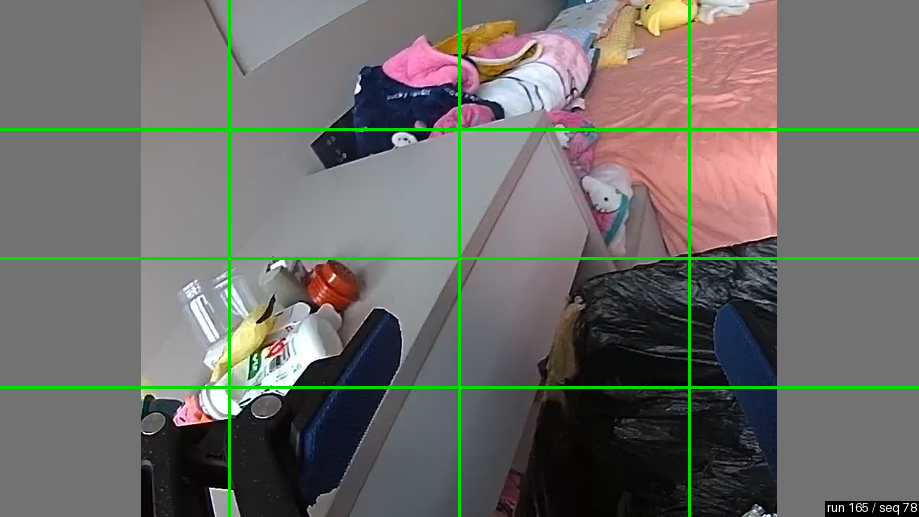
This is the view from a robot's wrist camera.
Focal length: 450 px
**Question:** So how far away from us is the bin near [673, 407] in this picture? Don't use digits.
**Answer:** Thirty-nine centimetres

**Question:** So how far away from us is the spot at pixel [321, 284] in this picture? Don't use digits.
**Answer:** Thirty-six centimetres

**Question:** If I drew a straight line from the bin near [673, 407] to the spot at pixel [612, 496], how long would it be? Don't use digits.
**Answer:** Eleven centimetres

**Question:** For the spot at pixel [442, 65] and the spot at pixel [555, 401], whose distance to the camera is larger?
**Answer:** The spot at pixel [442, 65]

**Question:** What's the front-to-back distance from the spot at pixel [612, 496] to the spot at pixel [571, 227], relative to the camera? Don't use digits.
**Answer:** Fourteen centimetres

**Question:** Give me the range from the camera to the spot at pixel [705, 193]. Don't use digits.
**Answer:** Seventy-five centimetres

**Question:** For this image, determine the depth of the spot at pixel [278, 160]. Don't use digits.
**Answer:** Seventy-five centimetres

